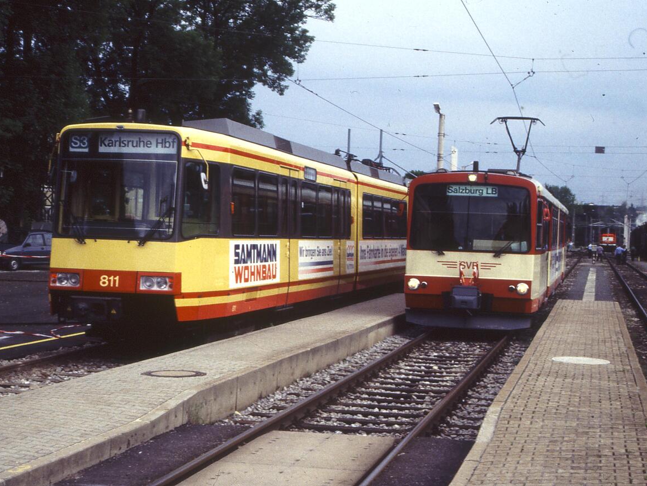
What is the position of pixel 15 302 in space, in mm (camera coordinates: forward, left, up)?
(20215, 7076, -1371)

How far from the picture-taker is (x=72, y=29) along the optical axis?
3424 cm

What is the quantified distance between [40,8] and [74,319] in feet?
82.3

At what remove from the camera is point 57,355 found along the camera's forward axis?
11.6 meters

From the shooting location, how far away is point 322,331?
539 inches

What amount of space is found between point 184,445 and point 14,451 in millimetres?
1534

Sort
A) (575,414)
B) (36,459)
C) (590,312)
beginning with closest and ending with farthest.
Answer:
(36,459), (575,414), (590,312)

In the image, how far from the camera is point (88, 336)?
14.1 meters

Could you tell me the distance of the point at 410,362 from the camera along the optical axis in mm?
13088

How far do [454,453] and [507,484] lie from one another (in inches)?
69.3

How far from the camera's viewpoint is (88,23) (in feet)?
112

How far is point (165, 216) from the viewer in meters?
11.4

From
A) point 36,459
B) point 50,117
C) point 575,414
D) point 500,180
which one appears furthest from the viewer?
point 50,117

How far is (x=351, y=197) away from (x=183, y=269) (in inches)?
333

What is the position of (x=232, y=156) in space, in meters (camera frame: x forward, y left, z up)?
(12.62, 1.29, 1.24)

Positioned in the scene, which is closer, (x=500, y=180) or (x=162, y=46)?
(x=500, y=180)

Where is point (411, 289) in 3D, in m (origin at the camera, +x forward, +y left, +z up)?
(15.54, -1.54, -0.82)

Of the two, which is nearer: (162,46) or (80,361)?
(80,361)

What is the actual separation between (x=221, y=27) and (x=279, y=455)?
1468 inches

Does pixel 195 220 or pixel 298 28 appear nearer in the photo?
pixel 195 220

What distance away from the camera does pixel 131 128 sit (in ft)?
38.2

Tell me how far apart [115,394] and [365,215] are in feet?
42.1

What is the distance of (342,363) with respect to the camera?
12580mm
